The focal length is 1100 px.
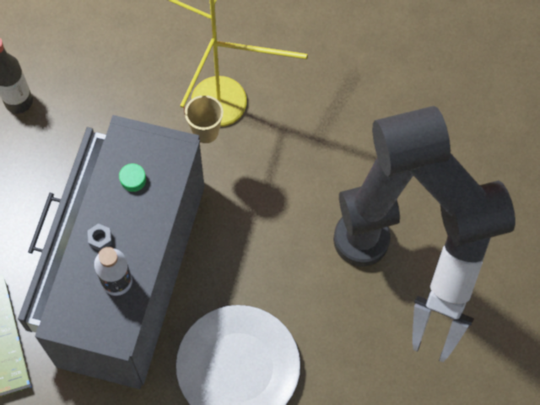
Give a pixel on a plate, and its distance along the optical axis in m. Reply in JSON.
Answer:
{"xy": [238, 359], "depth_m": 2.065}

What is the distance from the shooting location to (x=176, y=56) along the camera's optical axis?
2319mm

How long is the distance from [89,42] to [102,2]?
0.331ft

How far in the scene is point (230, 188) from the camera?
220.4cm

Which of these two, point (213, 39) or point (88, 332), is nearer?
point (88, 332)

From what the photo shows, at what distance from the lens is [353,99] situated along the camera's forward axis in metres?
2.28

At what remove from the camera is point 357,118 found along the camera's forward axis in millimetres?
2267

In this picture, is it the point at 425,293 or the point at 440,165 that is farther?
the point at 425,293

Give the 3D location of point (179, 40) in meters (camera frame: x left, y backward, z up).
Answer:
(0.192, -2.334, 0.344)

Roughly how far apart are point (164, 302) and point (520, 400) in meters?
0.69

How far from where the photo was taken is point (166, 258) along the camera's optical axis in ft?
6.45

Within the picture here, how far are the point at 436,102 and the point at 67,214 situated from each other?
0.80 metres

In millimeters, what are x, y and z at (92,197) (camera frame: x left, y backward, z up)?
(316, -1963, 8)

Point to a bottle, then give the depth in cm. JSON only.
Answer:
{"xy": [113, 271], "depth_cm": 180.5}

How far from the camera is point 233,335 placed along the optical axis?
6.835 feet

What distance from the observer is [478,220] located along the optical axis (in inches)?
65.26

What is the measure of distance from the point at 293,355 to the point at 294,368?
24 millimetres

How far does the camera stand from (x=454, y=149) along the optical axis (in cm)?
224.2

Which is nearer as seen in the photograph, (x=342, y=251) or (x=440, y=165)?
(x=440, y=165)
